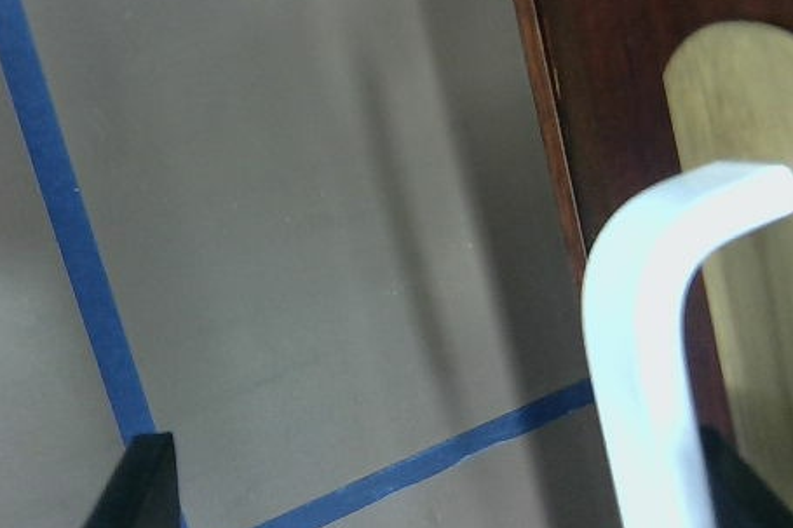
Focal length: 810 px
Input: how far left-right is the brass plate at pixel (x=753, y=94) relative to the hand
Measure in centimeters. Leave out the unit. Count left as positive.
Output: -5.4
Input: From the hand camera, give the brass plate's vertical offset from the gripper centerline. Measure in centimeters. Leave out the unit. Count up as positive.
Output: +7.1
